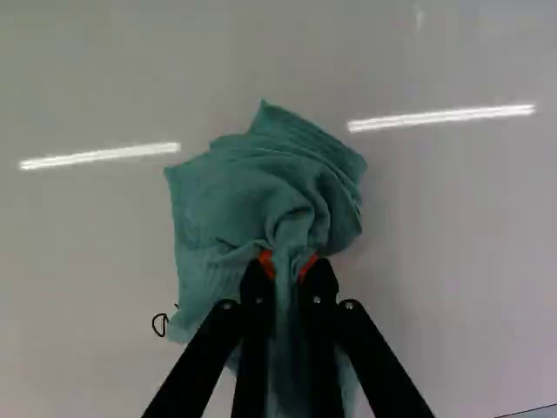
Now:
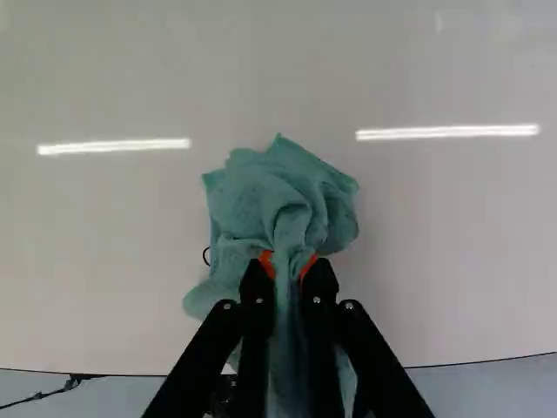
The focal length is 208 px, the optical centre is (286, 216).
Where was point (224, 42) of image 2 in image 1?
[158, 68]
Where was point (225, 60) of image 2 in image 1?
[161, 90]
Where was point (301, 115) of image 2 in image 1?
hidden
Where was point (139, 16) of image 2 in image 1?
[61, 46]
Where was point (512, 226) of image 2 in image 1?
[511, 270]
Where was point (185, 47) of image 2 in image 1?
[114, 78]
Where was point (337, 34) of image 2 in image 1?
[292, 48]
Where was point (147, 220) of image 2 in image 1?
[88, 287]
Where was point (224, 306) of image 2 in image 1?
on the gripper
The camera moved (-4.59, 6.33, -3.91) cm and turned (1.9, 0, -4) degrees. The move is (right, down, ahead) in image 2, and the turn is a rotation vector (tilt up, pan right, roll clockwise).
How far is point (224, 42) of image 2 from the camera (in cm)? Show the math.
Match in image 1: (158, 68)
Lens distortion: small
Without the rotation = (158, 68) rotated by (-1.9, 0, 4) degrees = (171, 70)
Disparity in x = 171 - 224 = -53 px
Pixels from centre = 171 - 286 = -115 px
Depth = (focal length · move right - pixels from centre · move ahead) / disparity = (208 · (-4.59) - (-115) · (-3.91)) / (-53) = (-954.72 - 449.65) / (-53) = -1404.37 / (-53) = 26.5 cm
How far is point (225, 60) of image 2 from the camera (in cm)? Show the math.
Match in image 1: (161, 90)
Lens distortion: small
Without the rotation = (161, 90) rotated by (-1.9, 0, 4) degrees = (172, 91)
Disparity in x = 172 - 225 = -53 px
Pixels from centre = 172 - 286 = -114 px
Depth = (focal length · move right - pixels from centre · move ahead) / disparity = (208 · (-4.59) - (-114) · (-3.91)) / (-53) = (-954.72 - 445.74) / (-53) = -1400.46 / (-53) = 26.4 cm
